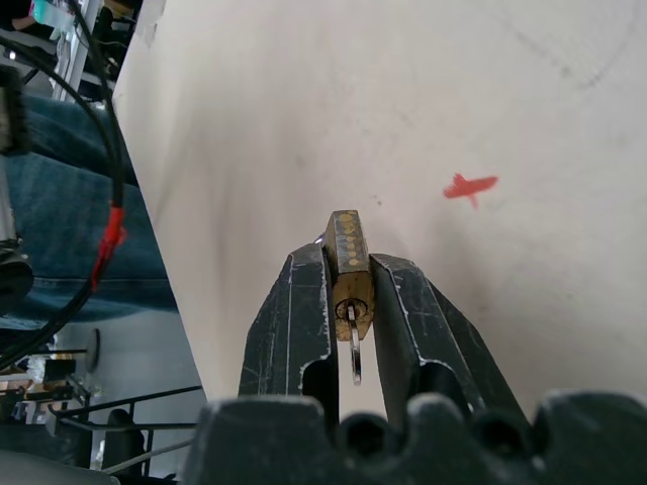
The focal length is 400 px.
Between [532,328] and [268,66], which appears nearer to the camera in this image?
[532,328]

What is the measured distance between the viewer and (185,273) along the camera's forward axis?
241 millimetres

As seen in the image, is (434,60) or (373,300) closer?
(373,300)

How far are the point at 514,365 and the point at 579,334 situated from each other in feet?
0.048

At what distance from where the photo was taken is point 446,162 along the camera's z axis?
4.43 inches

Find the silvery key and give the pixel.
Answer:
[354, 356]

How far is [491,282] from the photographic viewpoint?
0.094 metres

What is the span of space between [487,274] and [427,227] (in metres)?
0.022

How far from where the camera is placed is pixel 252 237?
0.614 ft

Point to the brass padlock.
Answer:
[346, 243]

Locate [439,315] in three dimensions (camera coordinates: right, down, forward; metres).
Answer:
(0.024, 0.015, 0.078)

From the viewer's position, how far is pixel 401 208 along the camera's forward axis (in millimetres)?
120

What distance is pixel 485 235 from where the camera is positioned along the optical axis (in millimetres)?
99

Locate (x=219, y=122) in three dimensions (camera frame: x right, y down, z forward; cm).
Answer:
(-6.0, -7.2, 24.0)

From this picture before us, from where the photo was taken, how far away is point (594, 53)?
0.281 feet

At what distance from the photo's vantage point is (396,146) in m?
0.129

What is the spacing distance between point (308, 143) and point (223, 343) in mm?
103

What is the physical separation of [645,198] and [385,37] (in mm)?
100

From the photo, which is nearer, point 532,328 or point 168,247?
point 532,328
